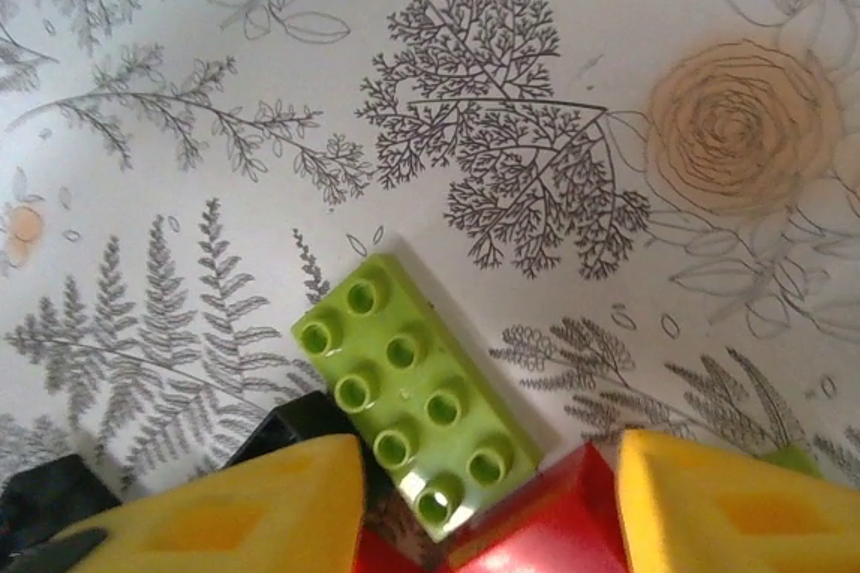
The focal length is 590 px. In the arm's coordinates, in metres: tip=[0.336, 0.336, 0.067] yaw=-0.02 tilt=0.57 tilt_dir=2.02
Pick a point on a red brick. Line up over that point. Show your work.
Red brick: at (525, 554)
Where the gripper would land: (545, 399)
Gap right in the image ≈ 0.001 m
Gap up in the image ≈ -0.023 m
Image right, in the arm's axes = (cos(yaw), sin(yaw)) = (cos(-0.02), sin(-0.02)) = (1.000, -0.020)
Image up, in the arm's axes = (-sin(yaw), cos(yaw)) = (0.020, 1.000)
Move = gap right · image right + gap up · image up = 0.001 · (1.000, -0.020) + (-0.023) · (0.020, 1.000) = (0.001, -0.023) m
Goal = tip + move = (0.336, 0.336) + (0.001, -0.023) = (0.337, 0.313) m
Distance to move = √(0.001² + (-0.023)²) = 0.023 m
Lined up before the move (within 0.02 m)? 0.023 ≥ 0.02, so no
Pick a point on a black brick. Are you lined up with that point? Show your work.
Black brick: at (300, 426)
Where the gripper would land: (545, 399)
Gap right in the image ≈ -0.052 m
Gap up in the image ≈ -0.004 m
Image right, in the arm's axes = (cos(yaw), sin(yaw)) = (cos(-0.02), sin(-0.02)) = (1.000, -0.020)
Image up, in the arm's axes = (-sin(yaw), cos(yaw)) = (0.020, 1.000)
Move = gap right · image right + gap up · image up = -0.052 · (1.000, -0.020) + (-0.004) · (0.020, 1.000) = (-0.052, -0.003) m
Goal = tip + move = (0.336, 0.336) + (-0.052, -0.003) = (0.284, 0.333) m
Distance to move = √((-0.052)² + (-0.003)²) = 0.052 m
Lined up (within 0.02 m)? 0.052 ≥ 0.02, so no
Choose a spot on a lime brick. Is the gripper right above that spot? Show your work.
Lime brick: at (412, 396)
Where the gripper would land: (545, 399)
Gap right in the image ≈ -0.030 m
Gap up in the image ≈ 0.001 m
Image right, in the arm's axes = (cos(yaw), sin(yaw)) = (cos(-0.02), sin(-0.02)) = (1.000, -0.020)
Image up, in the arm's axes = (-sin(yaw), cos(yaw)) = (0.020, 1.000)
Move = gap right · image right + gap up · image up = -0.030 · (1.000, -0.020) + 0.001 · (0.020, 1.000) = (-0.030, 0.002) m
Goal = tip + move = (0.336, 0.336) + (-0.030, 0.002) = (0.306, 0.338) m
Distance to move = √((-0.030)² + 0.002²) = 0.030 m
Lined up (within 0.02 m)? 0.030 ≥ 0.02, so no
